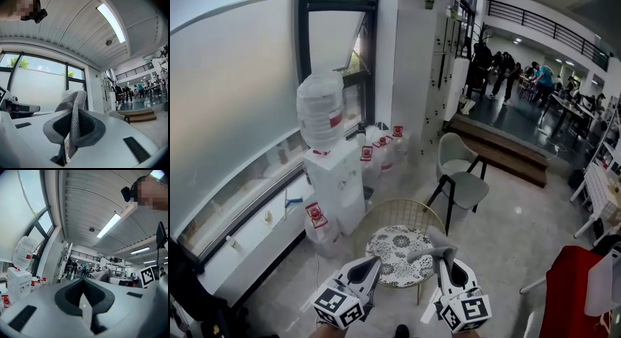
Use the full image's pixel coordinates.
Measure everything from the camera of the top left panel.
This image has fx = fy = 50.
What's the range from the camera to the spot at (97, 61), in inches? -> 90.3 inches.
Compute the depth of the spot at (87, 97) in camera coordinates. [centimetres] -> 212.8 centimetres.
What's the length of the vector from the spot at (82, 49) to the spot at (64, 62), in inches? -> 31.1 inches.
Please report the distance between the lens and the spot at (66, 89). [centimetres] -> 151.8 centimetres.
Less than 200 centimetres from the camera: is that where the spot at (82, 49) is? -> Yes.
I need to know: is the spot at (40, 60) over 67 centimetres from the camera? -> Yes.
